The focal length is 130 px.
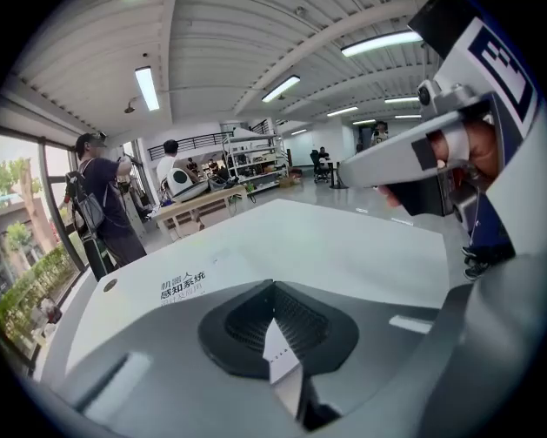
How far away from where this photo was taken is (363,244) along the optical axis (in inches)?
9.14

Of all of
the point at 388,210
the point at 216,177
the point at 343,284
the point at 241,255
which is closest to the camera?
the point at 343,284

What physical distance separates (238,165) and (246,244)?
362.2 cm

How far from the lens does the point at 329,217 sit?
1.184 ft

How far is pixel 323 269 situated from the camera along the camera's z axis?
0.662 ft

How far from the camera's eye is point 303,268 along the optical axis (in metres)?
0.21

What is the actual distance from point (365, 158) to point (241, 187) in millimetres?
1383

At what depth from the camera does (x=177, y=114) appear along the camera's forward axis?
7.643 feet

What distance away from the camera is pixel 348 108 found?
3301 millimetres

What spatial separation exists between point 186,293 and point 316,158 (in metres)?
4.53

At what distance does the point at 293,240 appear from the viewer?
0.964ft

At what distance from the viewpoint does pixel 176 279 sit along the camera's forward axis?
21.8 centimetres

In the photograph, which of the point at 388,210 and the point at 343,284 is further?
the point at 388,210

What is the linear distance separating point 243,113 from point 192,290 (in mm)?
4634

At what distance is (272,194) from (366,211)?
2375mm

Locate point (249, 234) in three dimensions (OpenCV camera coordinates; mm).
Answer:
(-67, 43, 353)

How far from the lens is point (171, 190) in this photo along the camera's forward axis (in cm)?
121.5

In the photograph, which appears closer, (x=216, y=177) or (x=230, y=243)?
(x=230, y=243)

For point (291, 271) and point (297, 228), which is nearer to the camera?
point (291, 271)

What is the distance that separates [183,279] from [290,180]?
164.49 inches

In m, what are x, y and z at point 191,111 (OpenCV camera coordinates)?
(-2.091, -2.786, 2.448)

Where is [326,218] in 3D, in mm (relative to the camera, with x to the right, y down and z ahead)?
(152, -2, 359)

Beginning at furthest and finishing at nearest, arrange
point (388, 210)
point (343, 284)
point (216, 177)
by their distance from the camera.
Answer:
point (388, 210) > point (216, 177) > point (343, 284)
